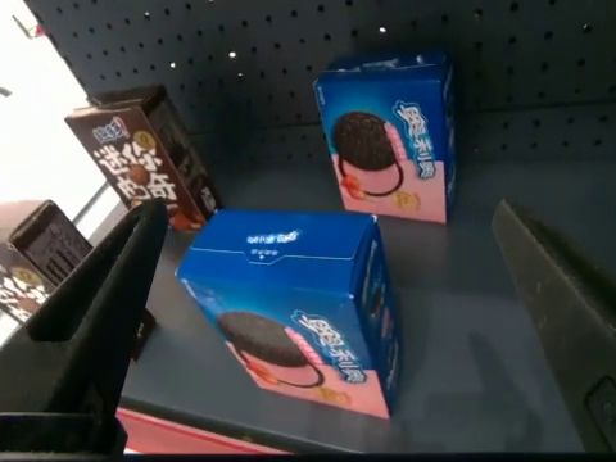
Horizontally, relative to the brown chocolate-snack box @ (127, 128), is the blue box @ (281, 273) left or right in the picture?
Right.
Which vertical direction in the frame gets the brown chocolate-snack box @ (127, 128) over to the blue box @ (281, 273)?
Down.
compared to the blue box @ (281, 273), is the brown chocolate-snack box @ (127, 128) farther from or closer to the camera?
Farther.
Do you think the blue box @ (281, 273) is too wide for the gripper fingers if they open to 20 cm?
Nope.
